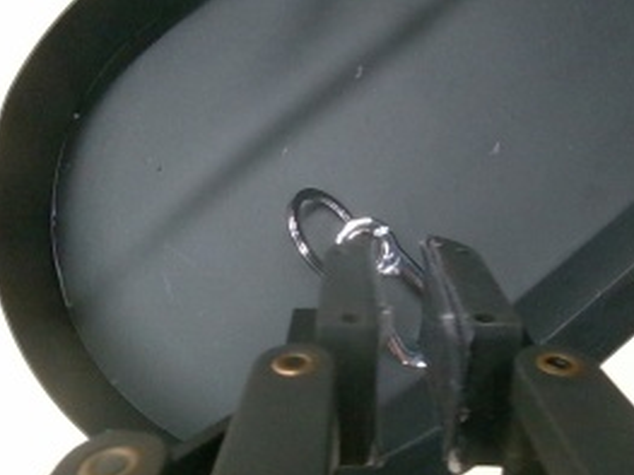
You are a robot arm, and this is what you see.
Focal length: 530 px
Is the tray floor near x=439, y=104 out past 0.3 m from the camera? Yes or no?
no
From the camera, how far is the clasp near x=319, y=218?
0.16 m
Judge whether the surface at x=550, y=80 lies more than 0.1 m away from the camera. Yes or no?
yes
What distance separates the surface at x=247, y=165 from the camera?
0.16 m
Under 0.26 m from the camera, the surface at x=285, y=177? Yes or no?
yes
distance camera the surface at x=235, y=160
0.16 m
